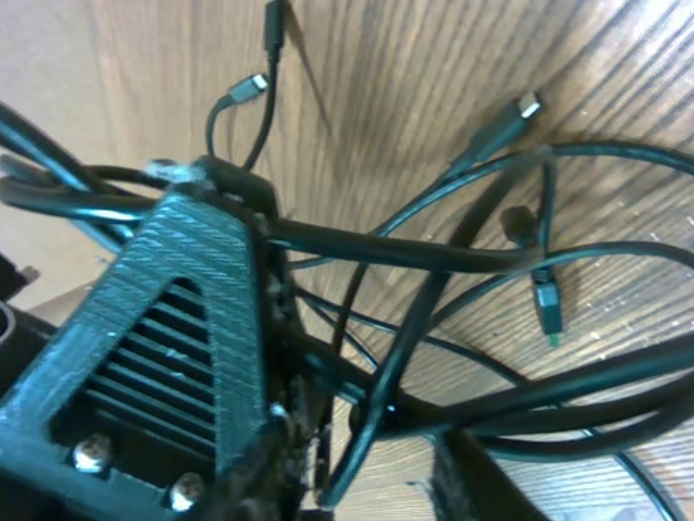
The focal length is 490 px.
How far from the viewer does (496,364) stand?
24.5cm

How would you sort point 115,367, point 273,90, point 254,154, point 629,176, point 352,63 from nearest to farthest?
point 115,367, point 629,176, point 352,63, point 273,90, point 254,154

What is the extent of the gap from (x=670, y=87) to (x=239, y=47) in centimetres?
23.2

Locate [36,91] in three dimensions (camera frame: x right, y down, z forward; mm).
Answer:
(-311, -169, 497)

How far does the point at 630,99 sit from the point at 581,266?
6.5 centimetres

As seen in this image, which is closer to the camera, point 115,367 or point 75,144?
point 115,367

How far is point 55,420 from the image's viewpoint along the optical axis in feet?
0.32

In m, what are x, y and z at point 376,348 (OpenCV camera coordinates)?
(0.021, 0.060, 0.332)

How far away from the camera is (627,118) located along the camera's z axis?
145 millimetres

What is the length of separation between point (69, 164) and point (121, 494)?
0.07m

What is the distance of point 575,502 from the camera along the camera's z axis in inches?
9.84

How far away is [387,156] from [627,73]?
11.5 cm

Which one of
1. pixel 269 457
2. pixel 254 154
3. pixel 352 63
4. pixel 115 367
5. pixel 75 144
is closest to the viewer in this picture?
pixel 269 457

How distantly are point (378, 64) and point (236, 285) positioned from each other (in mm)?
163

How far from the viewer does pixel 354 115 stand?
24.0 centimetres

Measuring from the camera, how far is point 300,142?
11.24 inches

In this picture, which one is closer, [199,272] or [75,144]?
[199,272]

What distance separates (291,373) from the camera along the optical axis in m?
0.10

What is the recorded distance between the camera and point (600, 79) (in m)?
0.15

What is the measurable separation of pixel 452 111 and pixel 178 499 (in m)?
0.16

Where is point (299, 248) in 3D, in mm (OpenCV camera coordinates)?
(-8, -2, 81)

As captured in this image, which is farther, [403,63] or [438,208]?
[438,208]

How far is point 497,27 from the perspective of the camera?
163 mm
